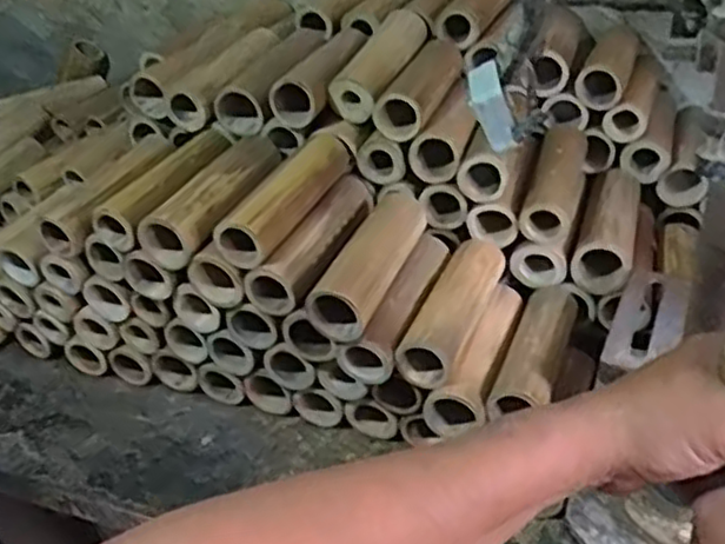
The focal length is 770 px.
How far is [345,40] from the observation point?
906 mm

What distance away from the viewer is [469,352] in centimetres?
70.2

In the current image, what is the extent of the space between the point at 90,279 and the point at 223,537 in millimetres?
515

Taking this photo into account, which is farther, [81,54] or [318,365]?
[81,54]

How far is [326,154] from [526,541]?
1.317 ft

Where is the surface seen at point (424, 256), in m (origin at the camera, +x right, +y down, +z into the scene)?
(0.063, -0.016, 0.781)

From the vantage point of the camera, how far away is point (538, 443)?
380 mm

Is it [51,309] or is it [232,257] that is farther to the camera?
[51,309]

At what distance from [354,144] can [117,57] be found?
2.309ft

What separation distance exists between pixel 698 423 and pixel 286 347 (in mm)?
432

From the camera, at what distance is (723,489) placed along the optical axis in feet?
1.229

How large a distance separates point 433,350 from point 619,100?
0.393 meters

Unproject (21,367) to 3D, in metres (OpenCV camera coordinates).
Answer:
(-0.404, 0.114, 0.911)

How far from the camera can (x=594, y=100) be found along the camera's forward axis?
0.866m

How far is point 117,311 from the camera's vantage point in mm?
815

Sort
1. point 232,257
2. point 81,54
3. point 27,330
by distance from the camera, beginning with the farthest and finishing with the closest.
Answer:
point 81,54 > point 27,330 > point 232,257

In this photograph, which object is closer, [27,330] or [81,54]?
[27,330]

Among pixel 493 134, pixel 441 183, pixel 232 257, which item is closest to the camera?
pixel 493 134

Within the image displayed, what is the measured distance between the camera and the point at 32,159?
3.551 ft

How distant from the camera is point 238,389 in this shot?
809mm

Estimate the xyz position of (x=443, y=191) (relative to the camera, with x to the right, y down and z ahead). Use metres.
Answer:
(0.084, -0.084, 0.797)

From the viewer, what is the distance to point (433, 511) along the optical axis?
0.366m

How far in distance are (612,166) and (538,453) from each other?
589 millimetres
